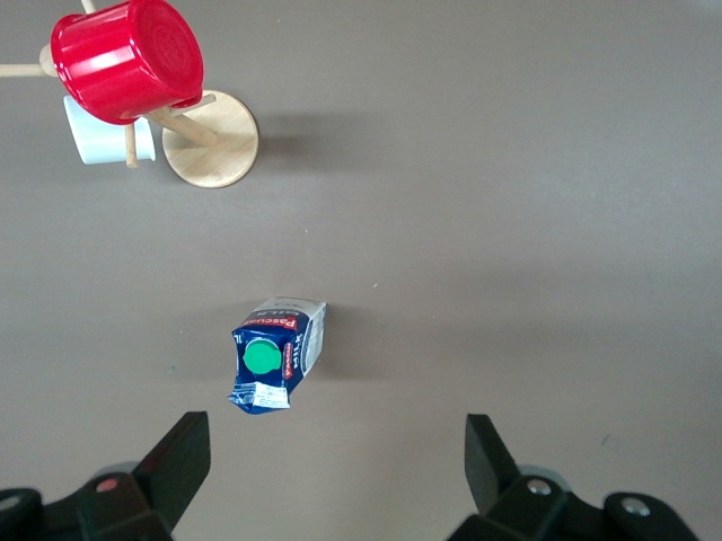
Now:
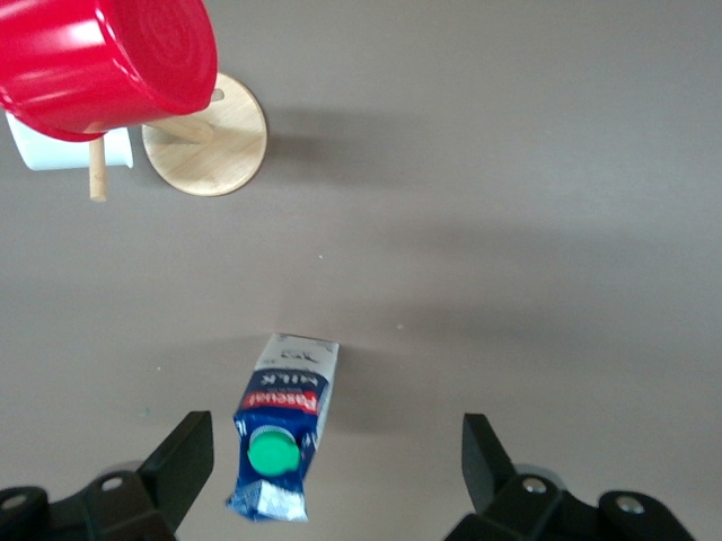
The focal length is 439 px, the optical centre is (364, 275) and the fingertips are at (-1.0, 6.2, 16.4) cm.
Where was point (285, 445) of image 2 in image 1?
[270, 349]
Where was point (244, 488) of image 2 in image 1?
[241, 386]
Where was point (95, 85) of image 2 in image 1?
[129, 83]
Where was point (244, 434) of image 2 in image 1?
[240, 342]
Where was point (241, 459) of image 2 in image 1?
[239, 362]
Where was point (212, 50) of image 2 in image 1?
[199, 61]
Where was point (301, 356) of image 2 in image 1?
[290, 304]
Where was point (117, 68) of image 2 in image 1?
[142, 71]
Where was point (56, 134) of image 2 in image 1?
[106, 119]
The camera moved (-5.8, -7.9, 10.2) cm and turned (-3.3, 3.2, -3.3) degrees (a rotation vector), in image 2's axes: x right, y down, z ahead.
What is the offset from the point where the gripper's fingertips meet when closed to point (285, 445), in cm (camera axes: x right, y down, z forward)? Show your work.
Match in image 1: (270, 349)
Lens distortion: small
Without the rotation = (270, 349) rotated by (3.3, -3.2, 3.3) degrees = (241, 318)
Parallax in y = 318 - 445 = -127 px
Pixels from centre = 318 - 275 = 43 px
Depth = (focal length * move down - pixels from centre * move ahead) / parallax = (439 * (-7.9) - 43 * 10.2) / (-127) = (-3468.1 - 438.6) / (-127) = -3906.7 / (-127) = 30.8 cm
Right of the camera = (x - centre x) * depth / focal length = (285 - 364) * 30.8 / 439 = -5.5 cm
Down from the camera = (y - centre y) * depth / focal length = (445 - 275) * 30.8 / 439 = 11.9 cm
From the fingertips = (right, down, depth) - fingertips = (-5.5, 11.9, 30.8) - (-1.0, 6.2, 16.4) = (-4.5, 5.7, 14.4) cm
If I closed now, would that point be between the fingertips? no
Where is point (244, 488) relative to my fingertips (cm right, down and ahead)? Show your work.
Match in image 1: (241, 386)
Lens distortion: small
Without the rotation = (241, 386) rotated by (3.3, -3.2, 3.3) degrees = (210, 353)
Parallax in y = 353 - 488 = -135 px
Pixels from centre = 353 - 275 = 78 px
Depth = (focal length * move down - pixels from centre * move ahead) / parallax = (439 * (-7.9) - 78 * 10.2) / (-135) = (-3468.1 - 795.6) / (-135) = -4263.7 / (-135) = 31.6 cm
Right of the camera ~ -8.8 cm
Down from the camera ~ 15.5 cm
From the fingertips = (right, down, depth) - fingertips = (-8.8, 15.5, 31.6) - (-1.0, 6.2, 16.4) = (-7.8, 9.3, 15.2) cm
If I closed now, would that point be between the fingertips? no
